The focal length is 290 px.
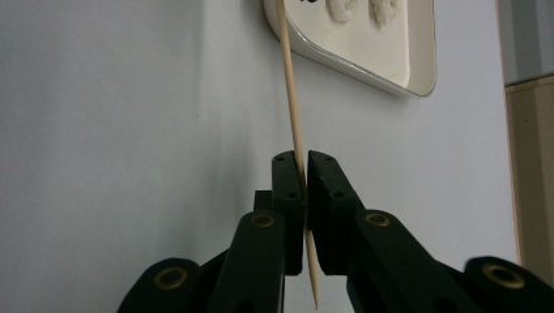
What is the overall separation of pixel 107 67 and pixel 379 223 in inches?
3.88

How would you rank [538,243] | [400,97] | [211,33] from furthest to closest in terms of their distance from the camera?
1. [538,243]
2. [400,97]
3. [211,33]

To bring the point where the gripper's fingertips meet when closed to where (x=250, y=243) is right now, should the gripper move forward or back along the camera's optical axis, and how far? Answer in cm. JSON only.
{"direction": "back", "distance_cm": 5.3}

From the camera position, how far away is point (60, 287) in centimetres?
8.2

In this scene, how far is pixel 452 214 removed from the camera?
243mm

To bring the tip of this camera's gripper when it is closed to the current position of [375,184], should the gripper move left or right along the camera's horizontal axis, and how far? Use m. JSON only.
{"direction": "right", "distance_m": 0.054}

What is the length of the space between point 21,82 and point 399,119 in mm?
206

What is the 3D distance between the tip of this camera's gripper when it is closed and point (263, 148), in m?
0.027

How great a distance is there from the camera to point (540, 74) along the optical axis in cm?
93.6

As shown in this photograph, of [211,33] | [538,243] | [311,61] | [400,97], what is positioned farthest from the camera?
[538,243]

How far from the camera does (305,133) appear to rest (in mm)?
149

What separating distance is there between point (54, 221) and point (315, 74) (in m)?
0.132

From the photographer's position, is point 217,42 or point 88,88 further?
point 217,42

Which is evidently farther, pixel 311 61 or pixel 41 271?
pixel 311 61

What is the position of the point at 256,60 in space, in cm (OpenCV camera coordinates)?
(-0.9, -4.6, 13.5)

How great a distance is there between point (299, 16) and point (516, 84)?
3.893 feet

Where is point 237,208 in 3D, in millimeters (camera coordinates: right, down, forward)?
(-17, 22, 120)

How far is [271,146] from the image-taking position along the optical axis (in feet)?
0.442

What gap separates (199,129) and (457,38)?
304mm

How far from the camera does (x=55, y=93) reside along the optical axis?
8.7cm

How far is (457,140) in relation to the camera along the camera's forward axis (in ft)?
0.869

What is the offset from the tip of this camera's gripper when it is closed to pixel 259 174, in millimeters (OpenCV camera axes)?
(-17, 2, 17)

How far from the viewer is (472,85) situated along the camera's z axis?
0.989 feet

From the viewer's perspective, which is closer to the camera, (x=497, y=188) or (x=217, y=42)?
(x=217, y=42)

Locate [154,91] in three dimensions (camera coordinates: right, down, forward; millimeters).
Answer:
(-45, -24, 105)

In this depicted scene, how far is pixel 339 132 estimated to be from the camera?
0.542ft
